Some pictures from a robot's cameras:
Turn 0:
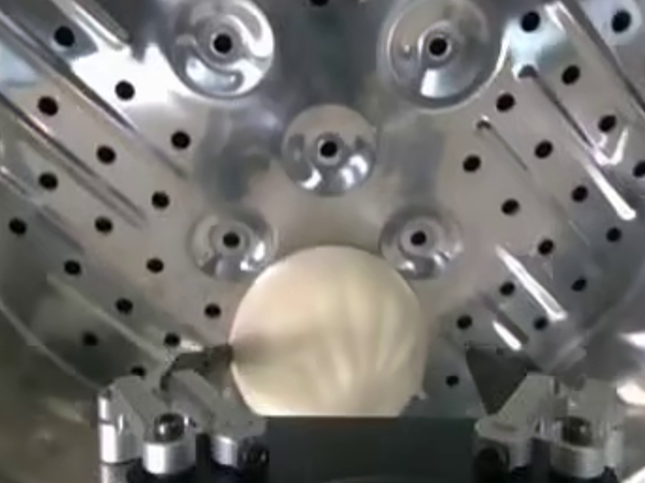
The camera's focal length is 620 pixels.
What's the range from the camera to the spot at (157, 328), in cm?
25.7 cm

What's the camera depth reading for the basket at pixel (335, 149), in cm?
22.3 cm

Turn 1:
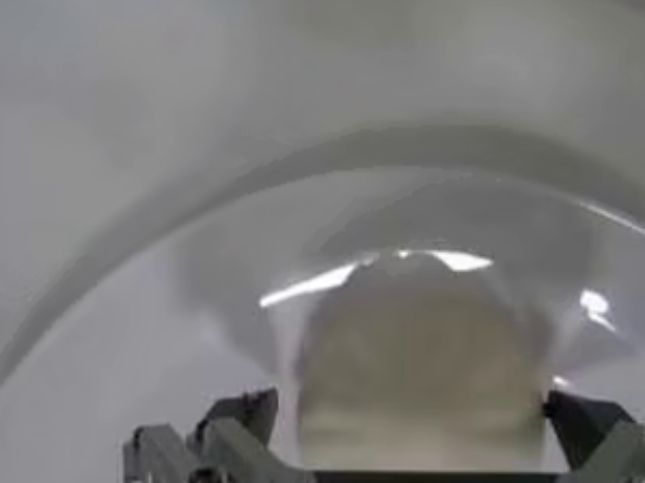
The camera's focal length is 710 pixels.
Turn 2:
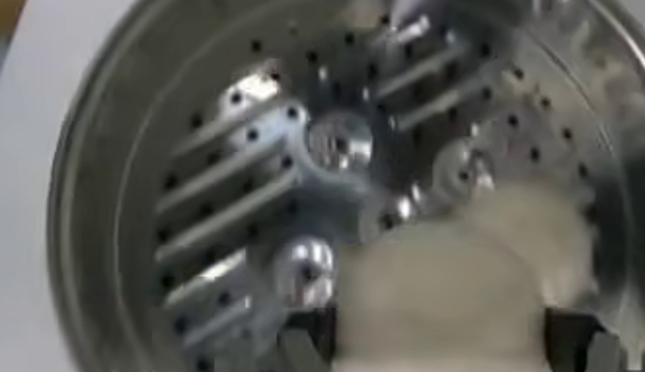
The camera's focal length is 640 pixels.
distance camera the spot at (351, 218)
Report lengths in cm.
35.5 cm

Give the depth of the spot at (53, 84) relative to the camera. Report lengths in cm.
52.3 cm

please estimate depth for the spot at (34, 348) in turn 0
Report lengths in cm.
25.4 cm

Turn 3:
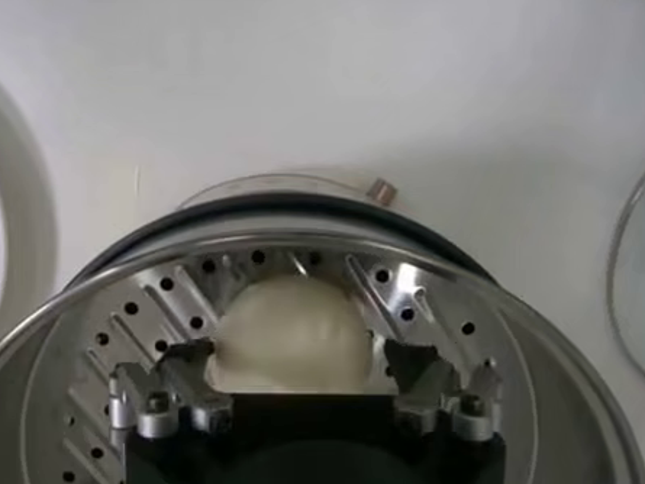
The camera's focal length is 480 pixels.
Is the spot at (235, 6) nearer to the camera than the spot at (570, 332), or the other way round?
The spot at (235, 6)

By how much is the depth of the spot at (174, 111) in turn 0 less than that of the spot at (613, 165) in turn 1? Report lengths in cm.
3.7 cm

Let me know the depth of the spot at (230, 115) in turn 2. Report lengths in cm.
36.6 cm

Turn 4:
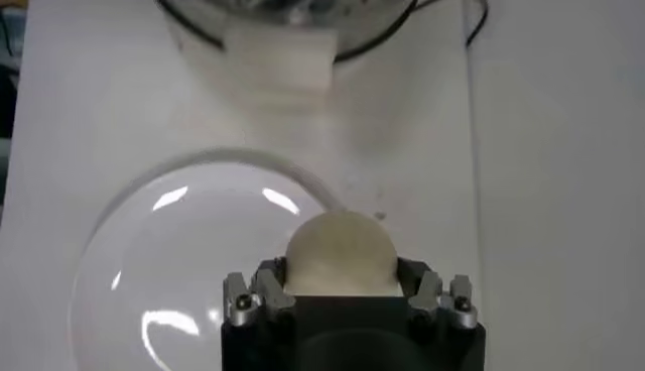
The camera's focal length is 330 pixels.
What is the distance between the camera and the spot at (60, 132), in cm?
37.2 cm

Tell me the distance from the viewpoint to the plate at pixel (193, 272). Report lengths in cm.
37.9 cm

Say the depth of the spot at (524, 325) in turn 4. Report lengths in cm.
40.8 cm

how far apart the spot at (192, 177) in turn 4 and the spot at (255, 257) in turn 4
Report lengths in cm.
11.9 cm

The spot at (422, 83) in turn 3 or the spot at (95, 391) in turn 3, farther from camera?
The spot at (422, 83) in turn 3

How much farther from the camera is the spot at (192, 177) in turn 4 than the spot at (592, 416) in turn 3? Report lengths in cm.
18.7 cm

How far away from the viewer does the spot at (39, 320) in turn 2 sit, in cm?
48.2 cm

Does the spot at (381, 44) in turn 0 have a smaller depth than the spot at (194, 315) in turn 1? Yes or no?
Yes

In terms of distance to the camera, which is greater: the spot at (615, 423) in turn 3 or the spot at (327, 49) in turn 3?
The spot at (327, 49) in turn 3

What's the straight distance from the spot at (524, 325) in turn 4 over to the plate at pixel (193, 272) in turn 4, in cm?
40.9 cm

